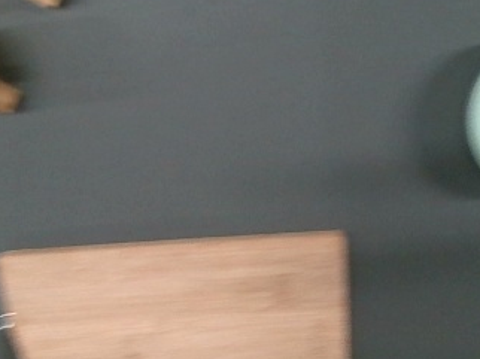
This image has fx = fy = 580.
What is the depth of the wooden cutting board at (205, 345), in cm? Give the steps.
Real size ≈ 33.6 cm
Edge pixels: (18, 355), (348, 339)
Size in the image = √((348 - 18)² + (355 - 339)²) = 330 px
Distance = focal length · real size / size in the image = 580 · 33.6 / 330 = 59.1 cm
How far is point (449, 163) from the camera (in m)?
0.517
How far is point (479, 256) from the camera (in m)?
0.543
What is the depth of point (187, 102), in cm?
51.2
